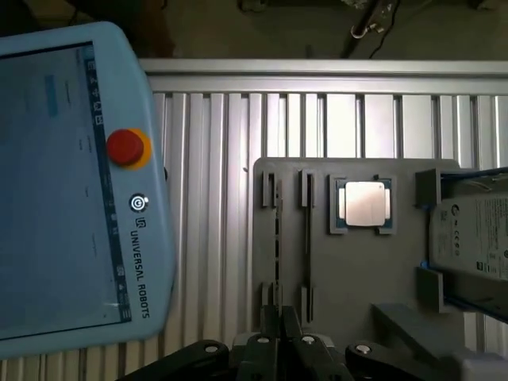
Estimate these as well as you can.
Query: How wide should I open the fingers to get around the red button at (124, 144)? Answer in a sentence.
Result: A grasp on the red button at (124, 144) requires a jaw opening of about 2.9 centimetres.
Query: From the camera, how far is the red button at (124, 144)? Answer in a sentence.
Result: The red button at (124, 144) has a depth from the camera of 26.2 centimetres.
